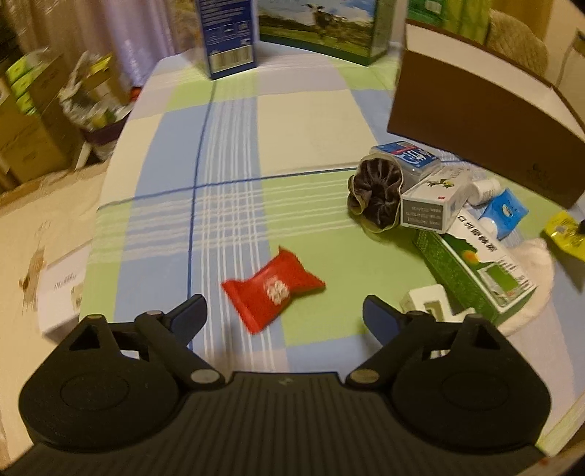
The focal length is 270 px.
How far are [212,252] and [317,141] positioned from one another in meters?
0.181

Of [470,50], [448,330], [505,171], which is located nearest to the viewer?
[448,330]

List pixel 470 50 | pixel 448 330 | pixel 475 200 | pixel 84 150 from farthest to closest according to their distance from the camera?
pixel 84 150, pixel 470 50, pixel 475 200, pixel 448 330

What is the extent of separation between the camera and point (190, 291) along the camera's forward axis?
8.45 inches

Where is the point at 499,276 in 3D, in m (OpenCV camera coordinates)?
(0.159, 0.033, 0.155)

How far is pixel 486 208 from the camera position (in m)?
0.235

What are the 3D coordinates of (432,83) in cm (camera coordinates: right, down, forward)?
(16.5, -16.7, 24.2)

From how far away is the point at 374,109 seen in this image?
1.164ft

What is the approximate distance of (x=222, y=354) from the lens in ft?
0.610

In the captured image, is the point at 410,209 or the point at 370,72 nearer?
the point at 410,209

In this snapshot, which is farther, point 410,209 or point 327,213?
point 327,213

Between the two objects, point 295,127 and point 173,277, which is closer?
point 173,277

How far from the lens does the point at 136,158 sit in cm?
30.9

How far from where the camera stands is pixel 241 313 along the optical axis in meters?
0.194

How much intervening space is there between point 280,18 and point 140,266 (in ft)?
1.801

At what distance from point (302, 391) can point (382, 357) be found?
2.6 centimetres

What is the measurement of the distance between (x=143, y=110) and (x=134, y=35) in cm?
116.8

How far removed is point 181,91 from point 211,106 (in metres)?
0.095

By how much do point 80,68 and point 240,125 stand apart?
89.1 centimetres

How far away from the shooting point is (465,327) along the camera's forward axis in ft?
0.243

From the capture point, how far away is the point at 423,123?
0.952ft

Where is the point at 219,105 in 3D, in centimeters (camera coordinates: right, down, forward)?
(-9.8, -18.7, 36.4)

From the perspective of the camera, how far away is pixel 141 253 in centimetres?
23.5
